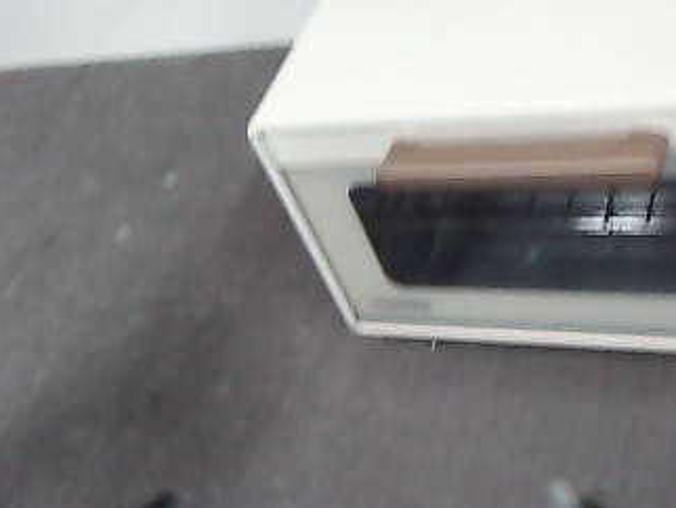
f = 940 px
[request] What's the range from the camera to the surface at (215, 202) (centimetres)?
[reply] 81.2 centimetres
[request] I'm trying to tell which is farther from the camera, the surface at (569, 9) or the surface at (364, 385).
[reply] the surface at (364, 385)
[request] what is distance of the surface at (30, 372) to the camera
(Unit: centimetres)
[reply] 73.8 centimetres
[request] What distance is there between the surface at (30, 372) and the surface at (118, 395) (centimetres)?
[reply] 9.2 centimetres
